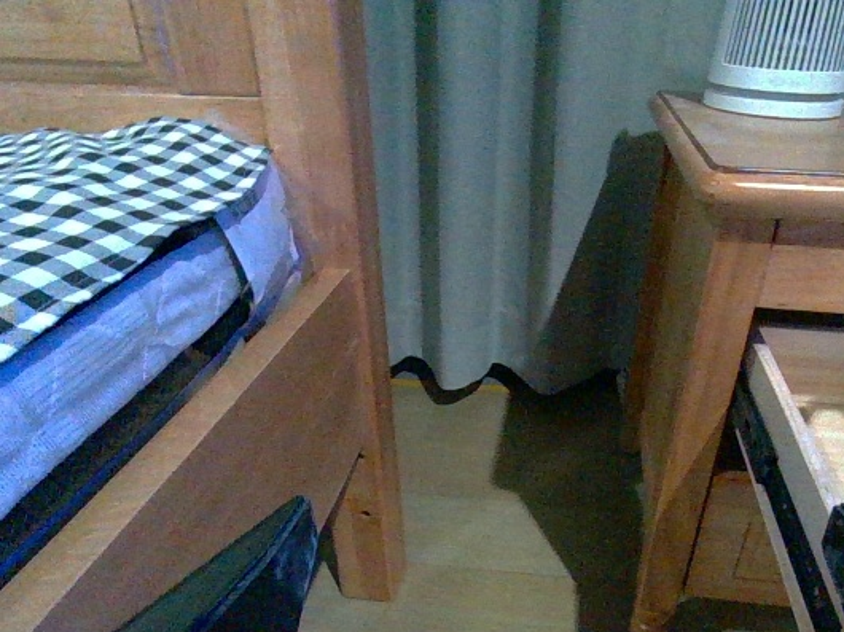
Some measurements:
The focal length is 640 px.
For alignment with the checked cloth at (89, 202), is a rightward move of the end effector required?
no

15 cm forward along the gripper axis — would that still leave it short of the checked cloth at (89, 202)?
yes

